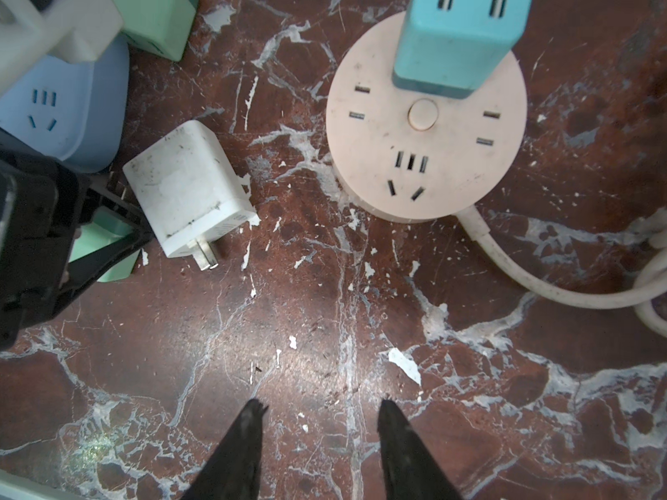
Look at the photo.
The round beige power strip @ 425,143 vs the teal adapter @ 460,43: is the first one farther from the camera? -> Yes
If I'm looking through this camera, how far away is the surface at 444,442? -> The depth is 18.5 centimetres.
Checking: how far is the surface at 117,337 from my camera right now? -> I'd say 19.4 centimetres.
Estimate the distance that separates the teal adapter @ 460,43 and the round beige power strip @ 425,143. -> Approximately 4.6 centimetres.
how far away is the surface at 145,157 from the camera in this shot -> I'd estimate 15.5 centimetres.
